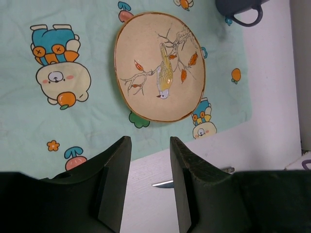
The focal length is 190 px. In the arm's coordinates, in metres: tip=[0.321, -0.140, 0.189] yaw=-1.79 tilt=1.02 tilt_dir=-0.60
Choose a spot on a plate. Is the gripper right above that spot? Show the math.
Plate: pixel (159, 68)
Where the gripper would land: (96, 132)
Gap right in the picture ≈ 0.113 m
Gap up in the picture ≈ 0.115 m
Picture right, in the arm's axes = (cos(yaw), sin(yaw)) = (cos(-1.79), sin(-1.79)) = (-0.217, -0.976)
Picture up, in the arm's axes = (-sin(yaw), cos(yaw)) = (0.976, -0.217)
Move = gap right × picture right + gap up × picture up = 0.113 × (-0.217, -0.976) + 0.115 × (0.976, -0.217) = (0.088, -0.135) m
New position = tip + move = (0.321, -0.140) + (0.088, -0.135) = (0.409, -0.275) m
Distance to move = √(0.088² + (-0.135)²) = 0.161 m
Lined up (within 0.02 m)? 0.161 ≥ 0.02, so no
